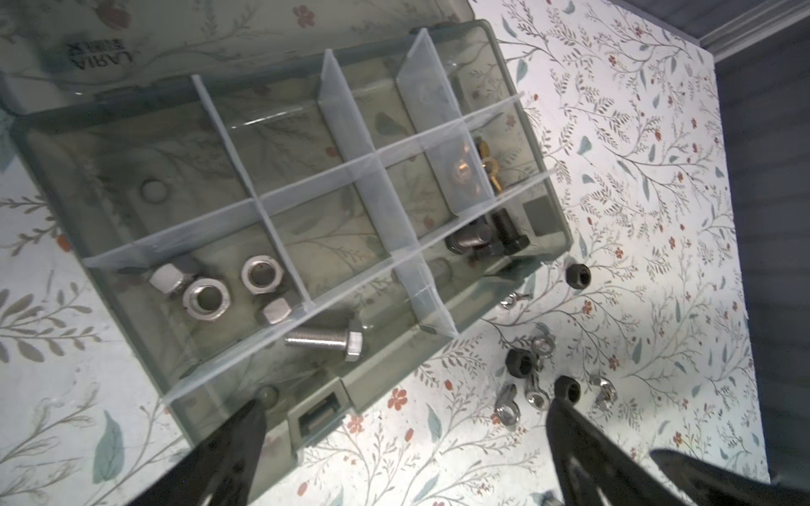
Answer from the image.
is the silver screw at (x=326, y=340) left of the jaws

Yes.

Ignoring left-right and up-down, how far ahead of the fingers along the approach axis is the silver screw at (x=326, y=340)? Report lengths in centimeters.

8.3 centimeters.

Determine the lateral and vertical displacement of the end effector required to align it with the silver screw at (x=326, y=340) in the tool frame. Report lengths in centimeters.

Left: 5.2 centimeters, down: 4.7 centimeters.

